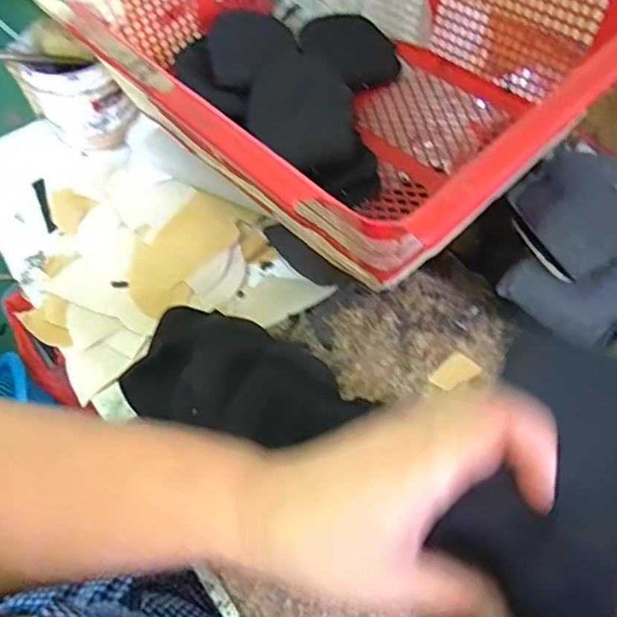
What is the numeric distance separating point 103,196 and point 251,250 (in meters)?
0.161

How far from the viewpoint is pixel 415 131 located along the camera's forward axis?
0.483 m

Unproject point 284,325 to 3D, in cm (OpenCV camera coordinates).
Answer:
(-2.0, 1.4, 46.3)

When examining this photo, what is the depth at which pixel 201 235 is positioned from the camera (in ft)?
1.676

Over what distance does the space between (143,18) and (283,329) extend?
0.980 ft

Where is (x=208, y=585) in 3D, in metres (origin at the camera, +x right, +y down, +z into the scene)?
(-0.069, 0.190, 0.395)

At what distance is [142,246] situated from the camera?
51.1 centimetres

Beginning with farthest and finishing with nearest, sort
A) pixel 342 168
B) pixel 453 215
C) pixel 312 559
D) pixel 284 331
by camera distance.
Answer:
pixel 284 331 > pixel 342 168 > pixel 453 215 > pixel 312 559

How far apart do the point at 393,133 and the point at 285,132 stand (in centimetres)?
9.2

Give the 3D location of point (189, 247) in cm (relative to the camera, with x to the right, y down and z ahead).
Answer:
(-10.4, -5.3, 50.8)

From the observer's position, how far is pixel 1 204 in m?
0.557

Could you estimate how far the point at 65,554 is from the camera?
0.253 m

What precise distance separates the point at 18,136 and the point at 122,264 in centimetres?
21.1

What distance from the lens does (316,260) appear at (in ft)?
1.648

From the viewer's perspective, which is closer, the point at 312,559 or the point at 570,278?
the point at 312,559

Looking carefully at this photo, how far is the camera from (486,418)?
8.39 inches

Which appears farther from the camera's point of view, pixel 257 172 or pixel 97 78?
pixel 97 78

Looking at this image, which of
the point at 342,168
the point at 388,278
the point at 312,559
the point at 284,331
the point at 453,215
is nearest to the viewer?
the point at 312,559

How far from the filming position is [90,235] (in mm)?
541

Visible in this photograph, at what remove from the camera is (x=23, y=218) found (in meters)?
0.553

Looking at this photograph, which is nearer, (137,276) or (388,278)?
(388,278)

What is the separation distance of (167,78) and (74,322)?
22.7 centimetres

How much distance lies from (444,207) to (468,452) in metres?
0.122
